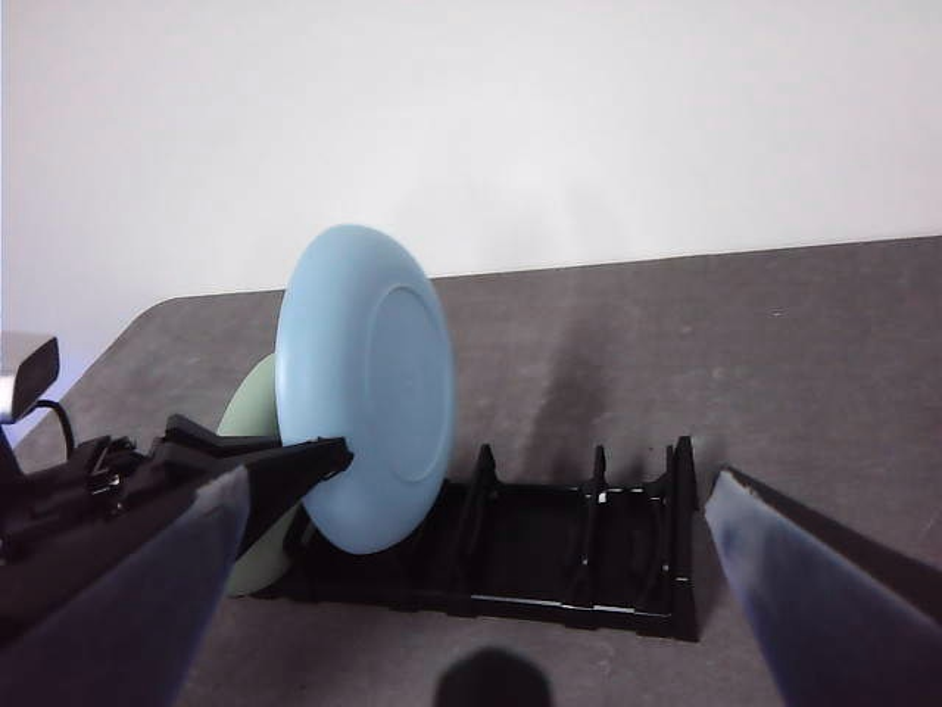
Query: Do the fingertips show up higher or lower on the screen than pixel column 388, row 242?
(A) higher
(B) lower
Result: B
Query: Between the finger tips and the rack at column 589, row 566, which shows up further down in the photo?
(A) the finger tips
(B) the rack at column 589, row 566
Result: B
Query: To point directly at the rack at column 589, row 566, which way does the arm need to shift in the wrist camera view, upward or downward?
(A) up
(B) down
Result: B
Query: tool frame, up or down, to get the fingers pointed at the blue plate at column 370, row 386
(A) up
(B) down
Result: B
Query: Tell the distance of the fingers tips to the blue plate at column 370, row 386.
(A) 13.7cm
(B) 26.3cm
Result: B
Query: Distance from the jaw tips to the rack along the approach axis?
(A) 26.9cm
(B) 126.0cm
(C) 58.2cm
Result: A
